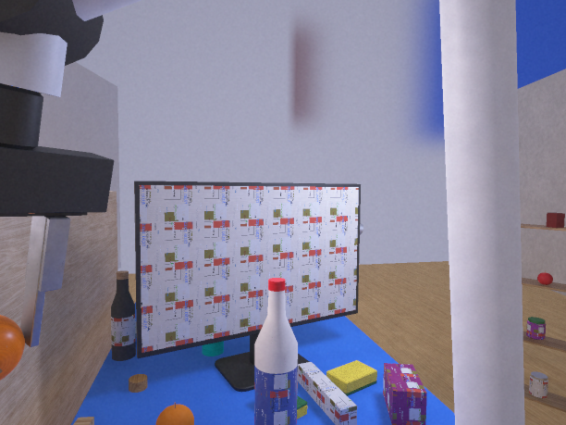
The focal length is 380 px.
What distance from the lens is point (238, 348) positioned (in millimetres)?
1090

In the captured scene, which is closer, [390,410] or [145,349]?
[390,410]

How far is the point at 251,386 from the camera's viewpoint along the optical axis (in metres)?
0.868

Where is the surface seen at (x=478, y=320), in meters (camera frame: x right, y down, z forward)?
(0.183, 0.101, 0.356)

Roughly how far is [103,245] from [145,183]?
27.38 inches

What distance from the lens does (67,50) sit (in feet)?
1.002

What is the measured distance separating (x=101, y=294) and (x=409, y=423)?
107.6 cm

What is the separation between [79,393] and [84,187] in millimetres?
1018

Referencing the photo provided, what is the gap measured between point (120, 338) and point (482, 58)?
101.4cm

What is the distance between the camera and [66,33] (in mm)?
286

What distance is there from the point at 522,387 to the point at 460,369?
0.056 metres

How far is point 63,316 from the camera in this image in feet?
3.164

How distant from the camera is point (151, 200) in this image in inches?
31.84

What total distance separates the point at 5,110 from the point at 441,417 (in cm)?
87.1

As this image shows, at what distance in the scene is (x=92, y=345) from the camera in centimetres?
123.3

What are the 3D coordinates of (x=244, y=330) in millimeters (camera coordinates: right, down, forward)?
(-95, 289, 939)

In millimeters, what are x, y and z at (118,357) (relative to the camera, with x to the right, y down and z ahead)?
(-433, 382, 1007)

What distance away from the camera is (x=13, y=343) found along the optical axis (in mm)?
324

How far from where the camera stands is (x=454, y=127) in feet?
1.167
